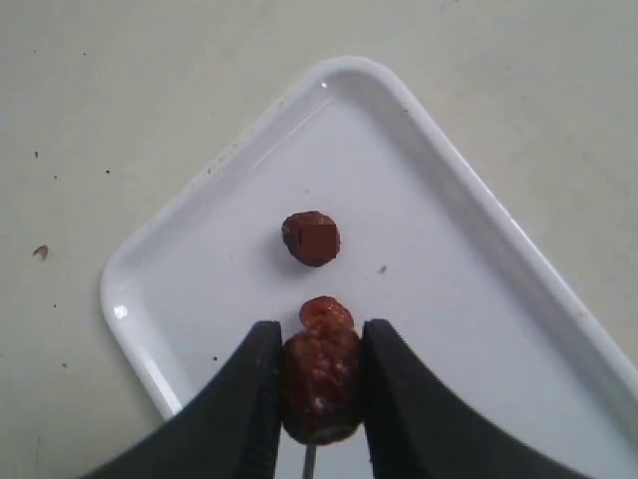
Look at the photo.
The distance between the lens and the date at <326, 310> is 21.7 cm.
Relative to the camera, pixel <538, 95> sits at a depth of 19.9 cm.
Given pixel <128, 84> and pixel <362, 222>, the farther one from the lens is pixel <128, 84>.
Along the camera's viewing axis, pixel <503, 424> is 20.8 cm out.
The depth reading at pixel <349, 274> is 22.8 cm.
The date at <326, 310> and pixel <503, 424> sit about 8.7 cm from each other.
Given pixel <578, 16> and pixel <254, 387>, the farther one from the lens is pixel <578, 16>.
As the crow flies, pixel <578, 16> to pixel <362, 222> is 11.8 cm.
